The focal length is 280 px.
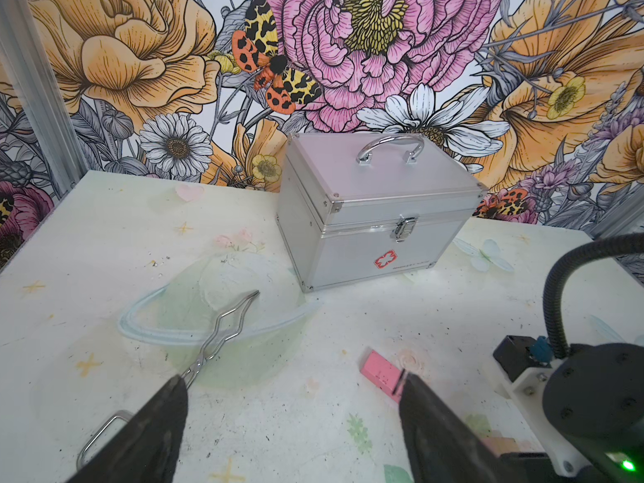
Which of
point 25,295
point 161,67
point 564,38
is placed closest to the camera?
point 25,295

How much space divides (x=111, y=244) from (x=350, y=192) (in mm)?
358

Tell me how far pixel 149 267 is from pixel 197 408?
198mm

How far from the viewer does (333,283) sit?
427 millimetres

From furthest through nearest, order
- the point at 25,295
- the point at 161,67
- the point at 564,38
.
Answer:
the point at 564,38
the point at 161,67
the point at 25,295

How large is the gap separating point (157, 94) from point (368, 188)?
377 millimetres

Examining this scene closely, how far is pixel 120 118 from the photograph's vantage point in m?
0.45

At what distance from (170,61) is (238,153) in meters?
0.17

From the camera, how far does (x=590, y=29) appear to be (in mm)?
454

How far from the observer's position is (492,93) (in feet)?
1.64

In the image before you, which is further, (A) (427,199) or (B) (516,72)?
(B) (516,72)

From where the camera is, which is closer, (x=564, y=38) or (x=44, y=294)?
(x=44, y=294)

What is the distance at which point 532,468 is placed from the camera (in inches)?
8.43

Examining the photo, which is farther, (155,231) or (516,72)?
(516,72)

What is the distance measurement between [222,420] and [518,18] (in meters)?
0.64

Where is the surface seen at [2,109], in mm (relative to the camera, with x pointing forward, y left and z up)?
(344, 450, 174)

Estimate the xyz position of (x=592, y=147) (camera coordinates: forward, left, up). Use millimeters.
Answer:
(600, -527, 174)

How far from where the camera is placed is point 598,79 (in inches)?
20.00

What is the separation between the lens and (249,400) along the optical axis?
1.002 feet

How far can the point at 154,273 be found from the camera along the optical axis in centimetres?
37.8

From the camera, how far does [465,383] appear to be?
386 mm

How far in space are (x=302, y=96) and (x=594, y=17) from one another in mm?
439

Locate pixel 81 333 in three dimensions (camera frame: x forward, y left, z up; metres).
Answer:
(0.302, 0.282, -0.100)
